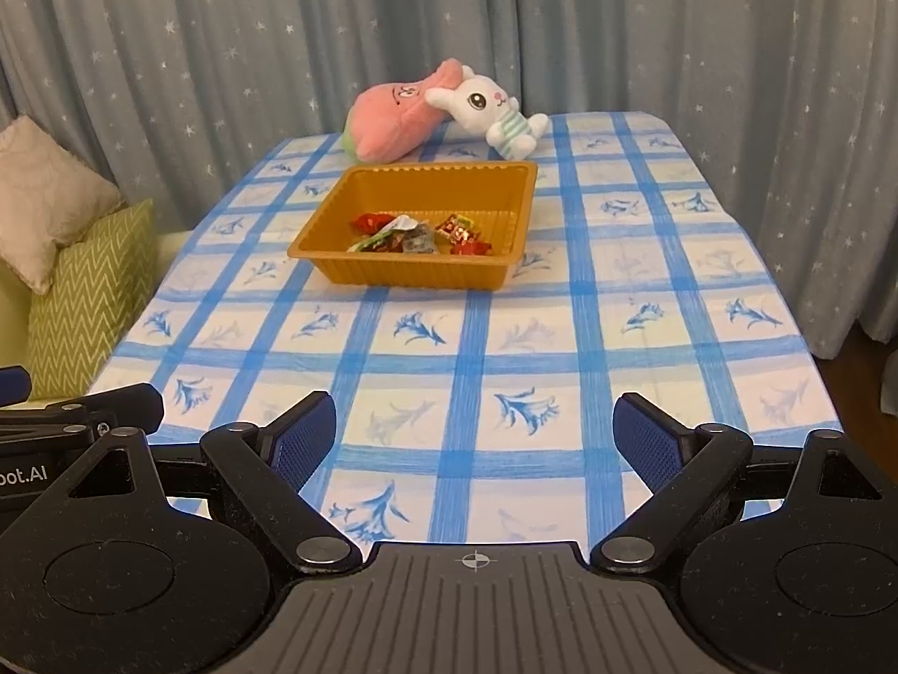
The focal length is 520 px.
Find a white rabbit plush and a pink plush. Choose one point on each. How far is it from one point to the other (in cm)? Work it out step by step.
White rabbit plush: pixel (477, 103), depth ≈ 77.3 cm
Pink plush: pixel (389, 122), depth ≈ 80.2 cm
Offset in the image plane ≈ 14.3 cm
Depth offset = 80.2 - 77.3 = 2.9 cm
Total distance = √(offset in the image plane² + depth offset²) = √(14.3² + 2.9²) = 14.6 cm
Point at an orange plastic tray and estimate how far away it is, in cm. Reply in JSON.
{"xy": [493, 194], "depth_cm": 68.8}
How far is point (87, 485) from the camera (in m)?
0.063
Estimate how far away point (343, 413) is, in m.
0.455
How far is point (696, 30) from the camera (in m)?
0.904
